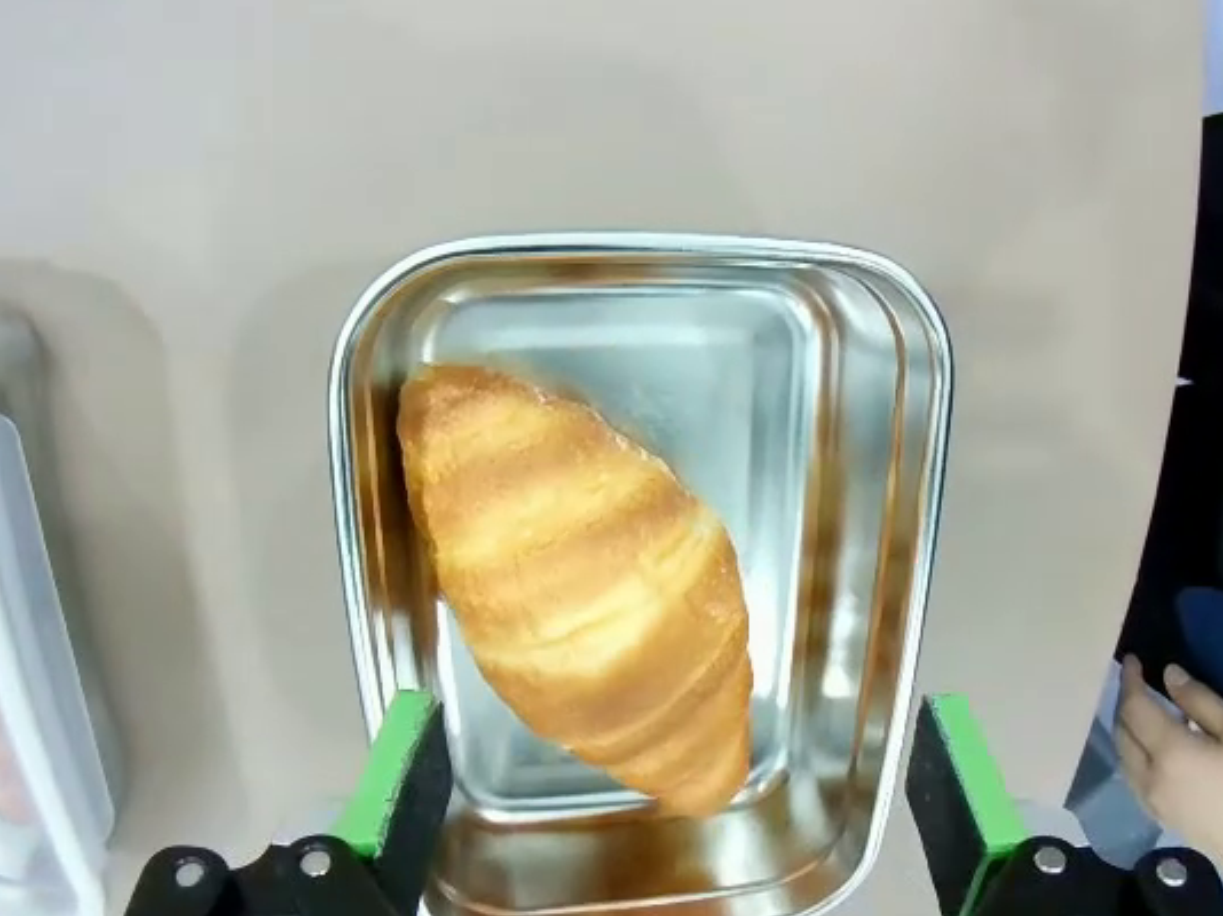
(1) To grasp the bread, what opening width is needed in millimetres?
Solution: 65 mm
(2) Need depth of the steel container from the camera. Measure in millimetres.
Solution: 183 mm
